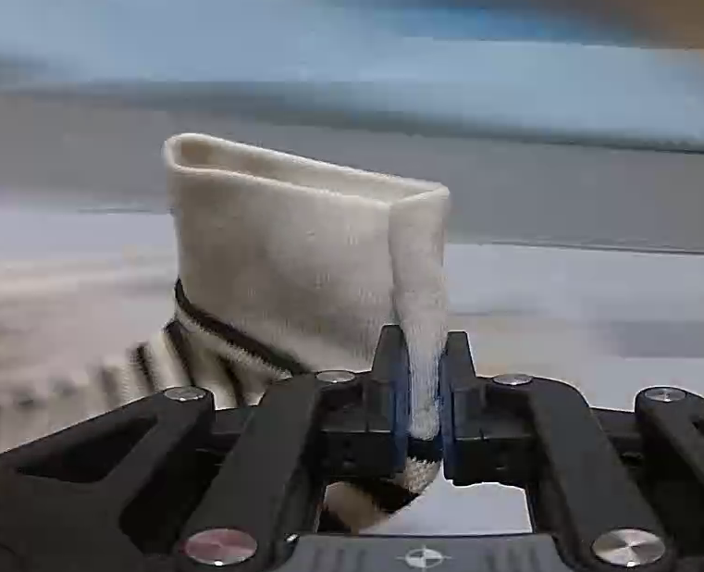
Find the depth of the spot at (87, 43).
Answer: approximately 576 mm
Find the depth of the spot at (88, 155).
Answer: approximately 501 mm
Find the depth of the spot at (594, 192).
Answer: approximately 582 mm
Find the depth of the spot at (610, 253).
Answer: approximately 517 mm
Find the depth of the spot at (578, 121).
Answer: approximately 644 mm
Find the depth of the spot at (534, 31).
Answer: approximately 815 mm
